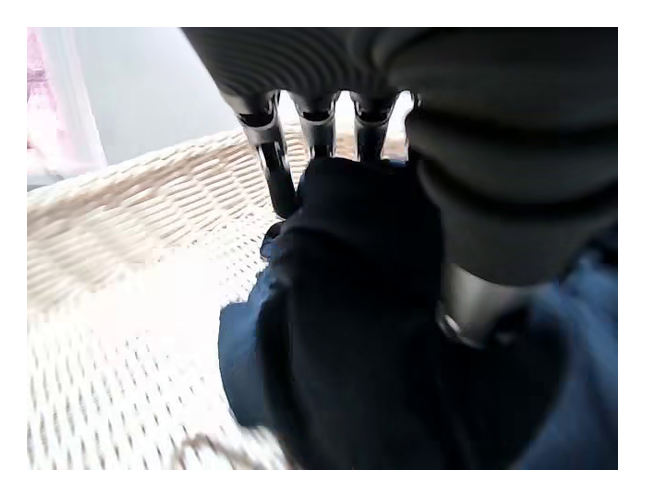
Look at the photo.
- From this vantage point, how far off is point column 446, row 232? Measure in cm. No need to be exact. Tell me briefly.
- Roughly 7 cm.
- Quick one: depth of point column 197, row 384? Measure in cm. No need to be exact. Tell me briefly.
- Maybe 18 cm.
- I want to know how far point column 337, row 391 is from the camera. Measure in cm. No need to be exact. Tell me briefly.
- It's roughly 9 cm from the lens.
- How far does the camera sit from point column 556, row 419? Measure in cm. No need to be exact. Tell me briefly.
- Maybe 9 cm.
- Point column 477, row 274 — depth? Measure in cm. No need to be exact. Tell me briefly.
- Roughly 7 cm.
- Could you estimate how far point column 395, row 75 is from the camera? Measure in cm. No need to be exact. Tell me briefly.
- It's 5 cm away.
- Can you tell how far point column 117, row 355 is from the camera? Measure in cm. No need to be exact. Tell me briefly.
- Maybe 19 cm.
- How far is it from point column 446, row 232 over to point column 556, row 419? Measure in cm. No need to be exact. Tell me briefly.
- I'd say 7 cm.
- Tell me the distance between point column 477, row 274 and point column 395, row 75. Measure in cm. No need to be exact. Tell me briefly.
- My estimate is 5 cm.
